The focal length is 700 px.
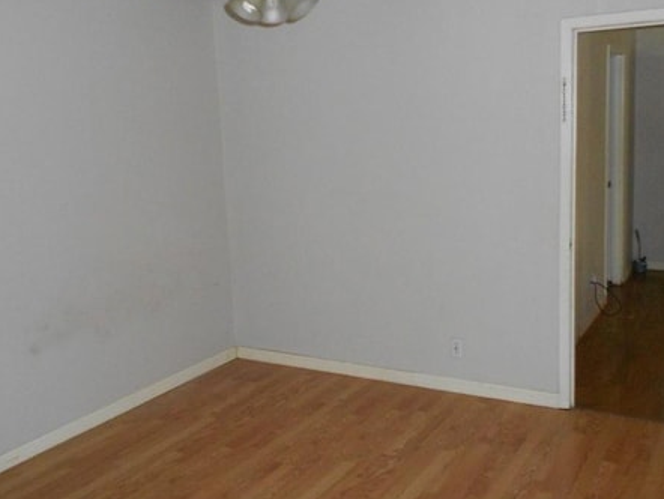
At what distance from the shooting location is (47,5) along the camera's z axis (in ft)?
11.5

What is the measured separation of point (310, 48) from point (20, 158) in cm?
179

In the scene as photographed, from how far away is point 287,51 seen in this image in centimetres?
433

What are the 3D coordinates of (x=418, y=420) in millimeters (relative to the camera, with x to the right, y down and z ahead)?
(470, 924, 3807)

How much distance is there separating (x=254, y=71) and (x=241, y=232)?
1081mm

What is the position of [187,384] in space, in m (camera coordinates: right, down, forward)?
(-0.92, 0.86, 4.50)

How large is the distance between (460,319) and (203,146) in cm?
198

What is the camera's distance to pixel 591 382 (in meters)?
4.20

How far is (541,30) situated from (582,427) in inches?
81.0

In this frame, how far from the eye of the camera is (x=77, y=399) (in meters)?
3.83

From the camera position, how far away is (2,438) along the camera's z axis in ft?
11.4

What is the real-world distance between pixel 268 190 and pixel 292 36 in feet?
3.26

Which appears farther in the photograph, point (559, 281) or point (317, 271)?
point (317, 271)

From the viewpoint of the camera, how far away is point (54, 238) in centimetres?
362

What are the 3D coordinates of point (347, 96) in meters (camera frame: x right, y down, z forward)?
(0.10, -0.92, 4.18)

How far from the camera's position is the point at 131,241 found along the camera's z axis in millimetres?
4071

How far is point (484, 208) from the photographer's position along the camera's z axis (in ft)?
12.7

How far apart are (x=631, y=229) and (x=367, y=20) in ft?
13.8

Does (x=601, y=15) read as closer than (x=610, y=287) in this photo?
Yes

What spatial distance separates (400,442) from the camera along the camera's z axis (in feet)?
11.7

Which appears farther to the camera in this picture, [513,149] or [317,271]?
[317,271]

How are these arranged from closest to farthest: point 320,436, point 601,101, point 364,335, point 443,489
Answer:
point 443,489 < point 320,436 < point 364,335 < point 601,101

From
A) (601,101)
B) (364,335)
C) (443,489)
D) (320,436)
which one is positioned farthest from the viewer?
(601,101)
